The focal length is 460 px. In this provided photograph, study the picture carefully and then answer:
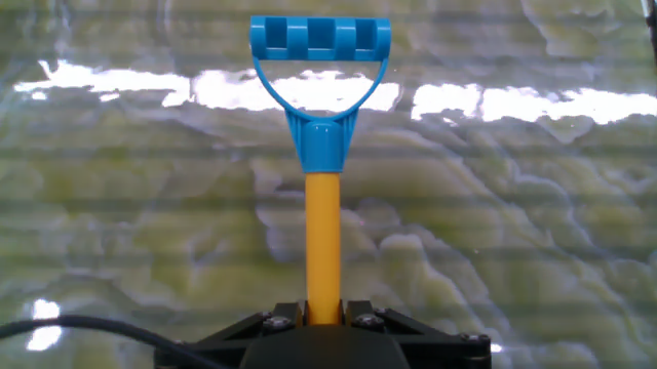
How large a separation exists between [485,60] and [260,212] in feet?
0.73

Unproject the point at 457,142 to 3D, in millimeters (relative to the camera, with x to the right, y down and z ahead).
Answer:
(98, -29, 362)

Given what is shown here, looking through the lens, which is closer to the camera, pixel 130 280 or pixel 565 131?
pixel 130 280

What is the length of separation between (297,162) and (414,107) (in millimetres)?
104

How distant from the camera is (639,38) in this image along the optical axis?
0.40 meters

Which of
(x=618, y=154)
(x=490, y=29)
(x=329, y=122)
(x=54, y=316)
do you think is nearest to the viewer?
(x=329, y=122)

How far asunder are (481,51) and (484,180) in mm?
113

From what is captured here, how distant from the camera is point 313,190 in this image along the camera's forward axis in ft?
0.52

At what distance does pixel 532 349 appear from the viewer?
1.053 feet

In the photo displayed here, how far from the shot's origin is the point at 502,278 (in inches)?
13.15

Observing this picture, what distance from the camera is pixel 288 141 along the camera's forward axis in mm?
354

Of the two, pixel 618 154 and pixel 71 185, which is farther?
pixel 618 154

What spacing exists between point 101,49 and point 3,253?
6.56 inches

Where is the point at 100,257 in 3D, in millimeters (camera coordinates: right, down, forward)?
(-160, 54, 322)

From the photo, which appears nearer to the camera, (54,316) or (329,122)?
(329,122)

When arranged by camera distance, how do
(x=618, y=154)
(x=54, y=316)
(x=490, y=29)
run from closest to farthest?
1. (x=54, y=316)
2. (x=618, y=154)
3. (x=490, y=29)

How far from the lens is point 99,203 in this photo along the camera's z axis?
333 mm

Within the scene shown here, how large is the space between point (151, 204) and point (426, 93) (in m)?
0.23

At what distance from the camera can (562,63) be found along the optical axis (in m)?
0.39

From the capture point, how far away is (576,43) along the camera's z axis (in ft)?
1.29

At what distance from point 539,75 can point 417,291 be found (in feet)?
0.68

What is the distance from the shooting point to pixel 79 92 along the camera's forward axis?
0.36m

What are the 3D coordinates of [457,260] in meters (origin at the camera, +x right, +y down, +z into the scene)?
(0.091, 0.058, 0.336)
